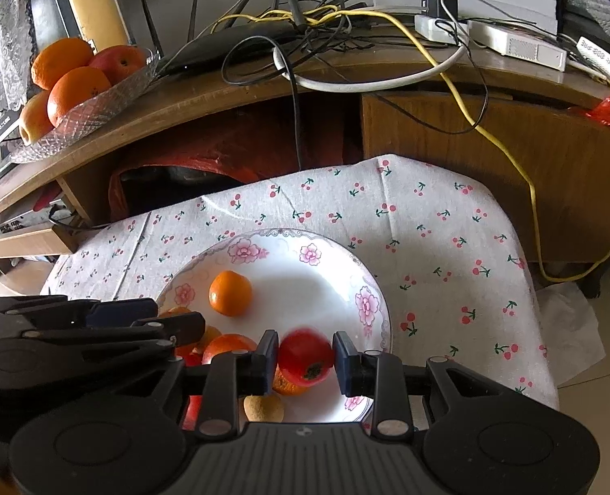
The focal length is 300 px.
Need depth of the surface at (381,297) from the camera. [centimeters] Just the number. 18.2
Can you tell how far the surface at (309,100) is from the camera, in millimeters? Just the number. 444
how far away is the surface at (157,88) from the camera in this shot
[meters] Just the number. 0.320
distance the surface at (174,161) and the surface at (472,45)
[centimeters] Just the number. 42.8
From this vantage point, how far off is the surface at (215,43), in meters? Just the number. 0.329
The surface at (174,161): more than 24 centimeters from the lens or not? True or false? True
